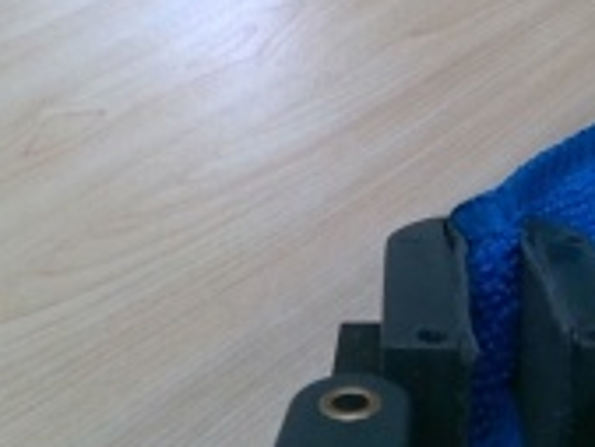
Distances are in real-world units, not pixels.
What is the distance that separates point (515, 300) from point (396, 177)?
172mm

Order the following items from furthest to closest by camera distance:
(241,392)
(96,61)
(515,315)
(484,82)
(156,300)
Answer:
(96,61)
(484,82)
(156,300)
(241,392)
(515,315)

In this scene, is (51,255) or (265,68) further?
(265,68)

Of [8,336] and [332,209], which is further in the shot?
[332,209]

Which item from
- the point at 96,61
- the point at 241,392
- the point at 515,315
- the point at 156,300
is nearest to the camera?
the point at 515,315

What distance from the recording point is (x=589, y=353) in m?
0.070

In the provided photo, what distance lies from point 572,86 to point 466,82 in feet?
0.136

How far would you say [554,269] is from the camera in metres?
0.085

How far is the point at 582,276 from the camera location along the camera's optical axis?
8.3 centimetres

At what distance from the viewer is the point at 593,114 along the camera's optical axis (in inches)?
10.91

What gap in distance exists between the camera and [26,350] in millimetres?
230

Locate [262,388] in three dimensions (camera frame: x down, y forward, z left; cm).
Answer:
(4.6, 21.5, 0.9)

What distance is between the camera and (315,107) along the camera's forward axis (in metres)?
0.290

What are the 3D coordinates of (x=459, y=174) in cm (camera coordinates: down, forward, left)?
(-1.7, 26.2, -5.7)

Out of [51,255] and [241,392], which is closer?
[241,392]

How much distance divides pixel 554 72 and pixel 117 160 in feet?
0.554

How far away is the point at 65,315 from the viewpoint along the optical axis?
237 millimetres

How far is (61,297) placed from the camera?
0.792ft

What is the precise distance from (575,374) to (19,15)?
0.320 meters

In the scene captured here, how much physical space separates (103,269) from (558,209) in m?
0.174

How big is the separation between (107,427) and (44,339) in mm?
37

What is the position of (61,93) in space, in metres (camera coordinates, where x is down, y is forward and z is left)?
(-0.049, 0.304, 0.087)

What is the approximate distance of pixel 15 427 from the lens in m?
0.214
